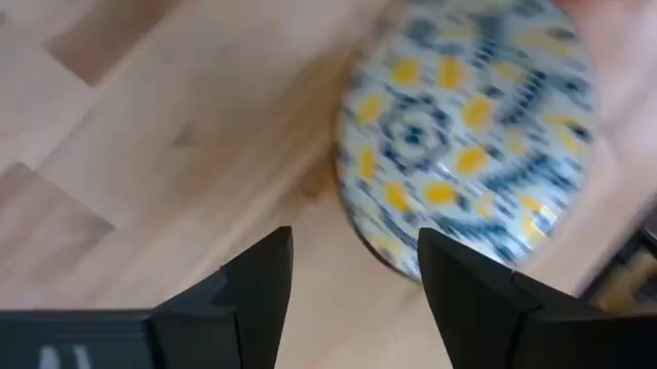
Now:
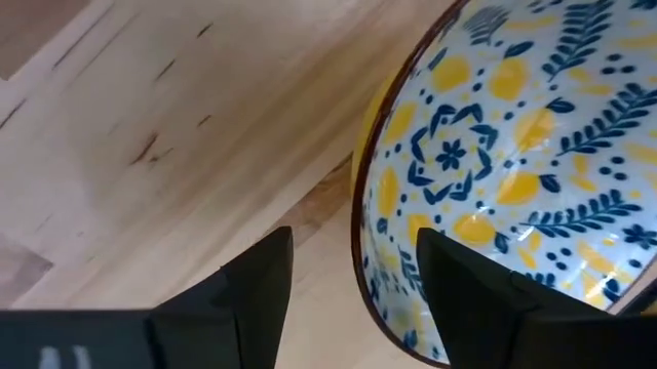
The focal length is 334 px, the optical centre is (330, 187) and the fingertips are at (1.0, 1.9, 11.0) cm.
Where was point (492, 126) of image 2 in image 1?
[444, 111]
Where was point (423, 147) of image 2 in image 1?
[391, 127]
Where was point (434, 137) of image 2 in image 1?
[399, 120]
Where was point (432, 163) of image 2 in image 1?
[400, 141]
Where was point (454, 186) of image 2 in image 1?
[420, 159]
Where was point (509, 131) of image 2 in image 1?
[458, 115]
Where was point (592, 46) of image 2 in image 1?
[502, 46]
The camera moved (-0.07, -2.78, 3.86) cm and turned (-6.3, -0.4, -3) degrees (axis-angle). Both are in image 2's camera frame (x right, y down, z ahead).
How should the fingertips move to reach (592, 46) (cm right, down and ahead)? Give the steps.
Match in image 1: (502, 46)
Lens distortion: small
Corrected for the turn = (502, 46) rotated by (6.3, 0.4, 3) degrees = (523, 10)
Disparity in x = 523 − 592 = -69 px
Pixels from centre = 523 − 330 = 193 px
Depth = (focal length × move right − pixels from centre × move ahead) / disparity = (334 × (-0.07) − 193 × 3.86) / (-69) = (-23.38 − 744.98) / (-69) = -768.36 / (-69) = 11.1 cm
Right of the camera ≈ 8.9 cm
Down from the camera ≈ -4.8 cm
From the fingertips = (right, down, depth) − fingertips = (8.9, -4.8, 11.1) − (1.0, 1.9, 11.0) = (7.9, -6.7, 0.1) cm
Is that point where the fingertips would close? no
